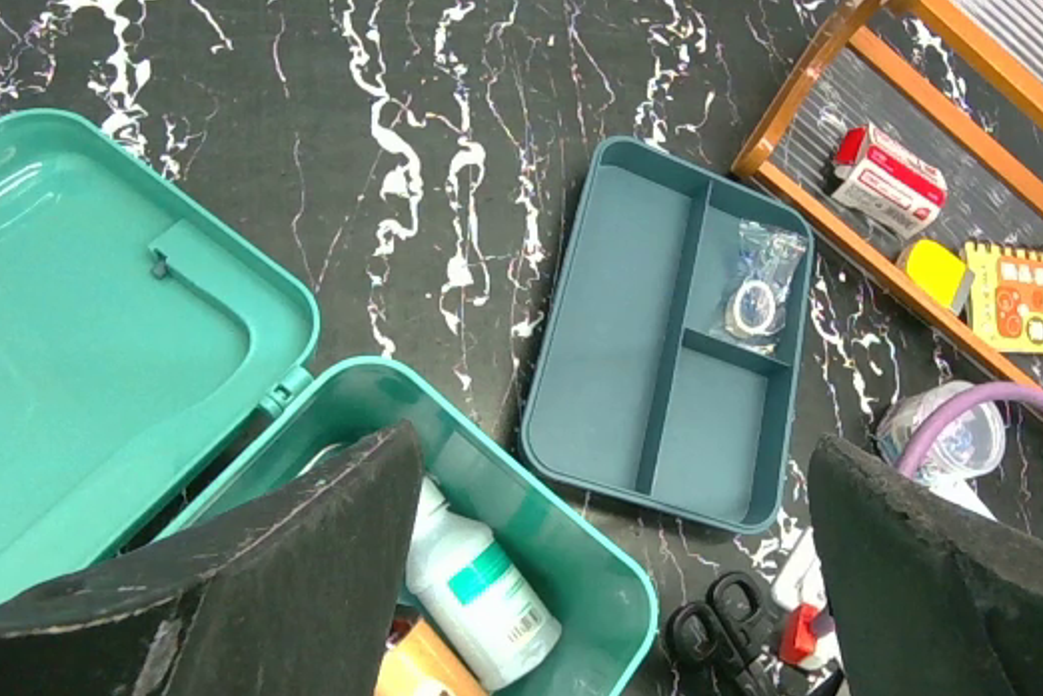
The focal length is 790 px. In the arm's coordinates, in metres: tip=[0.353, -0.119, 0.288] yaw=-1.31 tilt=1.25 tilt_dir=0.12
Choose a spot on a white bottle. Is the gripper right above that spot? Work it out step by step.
White bottle: at (462, 575)
Going straight down, the gripper lands at: (396, 559)
Offset right in the picture ≈ 0.023 m
Offset up in the picture ≈ -0.009 m
Picture right, in the arm's axes = (cos(yaw), sin(yaw)) = (cos(-1.31), sin(-1.31)) = (0.258, -0.966)
Picture up, in the arm's axes = (-sin(yaw), cos(yaw)) = (0.966, 0.258)
Move = offset right × picture right + offset up × picture up = 0.023 × (0.258, -0.966) + (-0.009) × (0.966, 0.258) = (-0.003, -0.025) m
Goal = tip + move = (0.353, -0.119) + (-0.003, -0.025) = (0.350, -0.144) m
Length of the move = √((-0.003)² + (-0.025)²) = 0.025 m
Lined up (within 0.02 m)? 0.025 ≥ 0.02, so no
